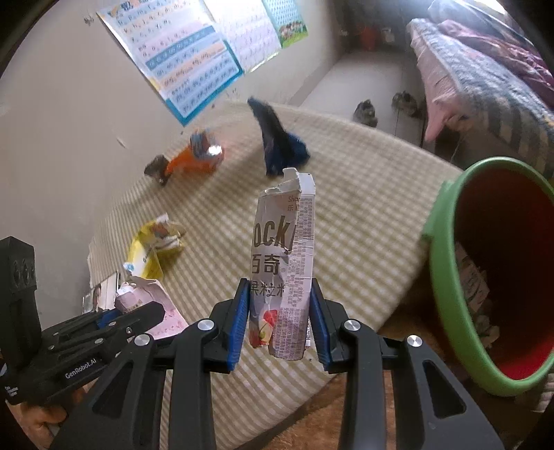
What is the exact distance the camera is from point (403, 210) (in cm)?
18.7

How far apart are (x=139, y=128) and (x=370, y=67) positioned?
1.70 meters

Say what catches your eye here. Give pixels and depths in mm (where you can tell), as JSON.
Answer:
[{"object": "green-rimmed red bin", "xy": [499, 277]}, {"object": "torn white Pocky box", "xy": [284, 263], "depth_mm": 105}]

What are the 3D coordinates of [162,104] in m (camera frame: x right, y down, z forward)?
(-0.373, -0.419, 0.525)

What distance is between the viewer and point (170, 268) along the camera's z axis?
25.8cm

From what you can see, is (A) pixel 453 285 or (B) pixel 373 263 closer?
(A) pixel 453 285

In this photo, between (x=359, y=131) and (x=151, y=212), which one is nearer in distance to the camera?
(x=359, y=131)

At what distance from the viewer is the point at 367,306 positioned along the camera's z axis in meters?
0.16

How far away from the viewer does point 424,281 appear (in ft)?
0.52

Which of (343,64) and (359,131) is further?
(343,64)

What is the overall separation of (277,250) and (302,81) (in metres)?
1.41

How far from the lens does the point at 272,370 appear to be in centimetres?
16.1

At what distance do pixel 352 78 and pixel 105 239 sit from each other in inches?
65.15

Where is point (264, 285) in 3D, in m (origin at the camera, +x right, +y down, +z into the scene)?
(-0.006, 0.026, 0.105)

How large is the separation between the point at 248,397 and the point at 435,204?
26.4 centimetres

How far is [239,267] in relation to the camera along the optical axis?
22.2 cm

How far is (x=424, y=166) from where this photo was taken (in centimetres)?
19.9

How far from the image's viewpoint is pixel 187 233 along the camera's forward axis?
0.28 metres
